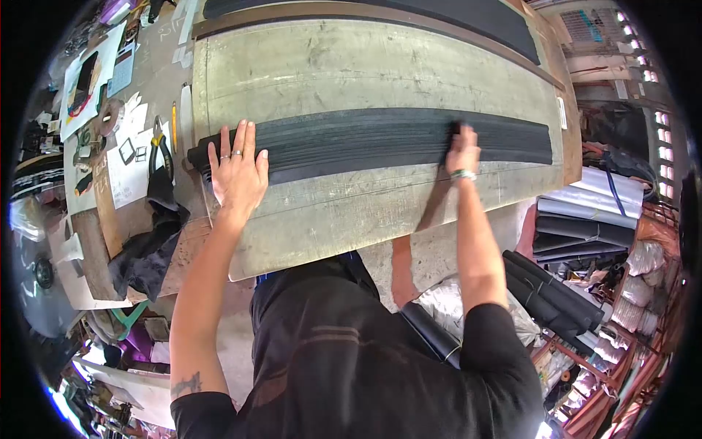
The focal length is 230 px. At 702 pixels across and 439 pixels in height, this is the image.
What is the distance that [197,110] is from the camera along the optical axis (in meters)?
0.32

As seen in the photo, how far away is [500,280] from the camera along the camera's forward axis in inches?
12.40

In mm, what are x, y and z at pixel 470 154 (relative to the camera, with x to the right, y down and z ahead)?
(289, -182, 481)

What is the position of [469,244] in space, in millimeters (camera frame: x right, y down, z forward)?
(218, 31, 384)

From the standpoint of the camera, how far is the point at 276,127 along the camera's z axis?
38.4 centimetres

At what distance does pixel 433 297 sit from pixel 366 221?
1.40 meters

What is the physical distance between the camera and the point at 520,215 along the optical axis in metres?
1.93

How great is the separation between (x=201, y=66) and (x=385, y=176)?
488 millimetres

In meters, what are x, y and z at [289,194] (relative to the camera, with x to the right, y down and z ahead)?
(-0.128, -0.068, 0.433)

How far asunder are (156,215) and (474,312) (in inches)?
23.79

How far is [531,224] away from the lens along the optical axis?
81.95 inches

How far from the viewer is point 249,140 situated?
357mm

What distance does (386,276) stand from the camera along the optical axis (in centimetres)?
155.8

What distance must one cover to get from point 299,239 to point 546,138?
43.33 inches

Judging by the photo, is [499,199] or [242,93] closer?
[242,93]

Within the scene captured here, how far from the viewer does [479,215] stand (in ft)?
1.31

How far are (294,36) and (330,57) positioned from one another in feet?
0.32

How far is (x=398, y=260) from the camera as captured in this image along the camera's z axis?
5.200 feet

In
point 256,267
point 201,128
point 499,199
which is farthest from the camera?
point 499,199

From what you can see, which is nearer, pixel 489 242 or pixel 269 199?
pixel 489 242

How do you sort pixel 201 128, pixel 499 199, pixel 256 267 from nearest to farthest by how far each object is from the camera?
pixel 201 128 < pixel 256 267 < pixel 499 199

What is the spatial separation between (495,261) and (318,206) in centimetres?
35.8
